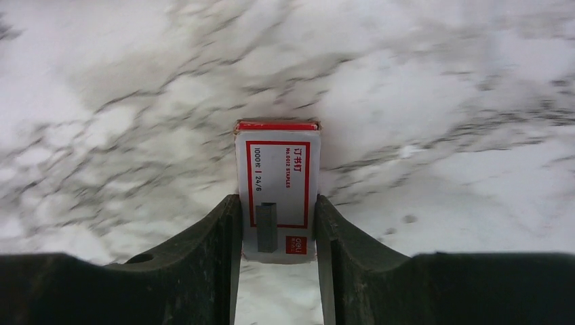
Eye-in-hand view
the surface at (x=142, y=176) depth from viewpoint: 0.155 metres
distant one of the surface at (x=501, y=59), the surface at (x=28, y=129): the surface at (x=28, y=129)
the surface at (x=78, y=59)-to-surface at (x=66, y=187) depth gap: 0.025 metres
the surface at (x=142, y=176)–the surface at (x=66, y=187) distance: 0.046 metres
range to the surface at (x=189, y=162): 0.150 metres
